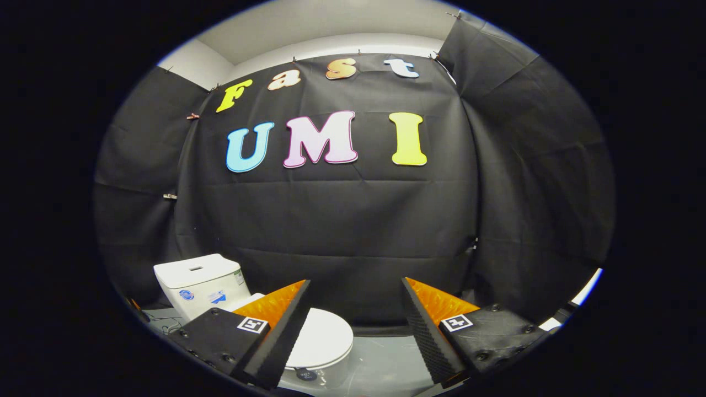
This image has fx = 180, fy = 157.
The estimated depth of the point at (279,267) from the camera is 817 mm.
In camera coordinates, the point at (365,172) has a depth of 799 mm.
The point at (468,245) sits 746 mm from the camera.
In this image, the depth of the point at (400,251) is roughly 770 mm.
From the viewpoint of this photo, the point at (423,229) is 761 mm away.
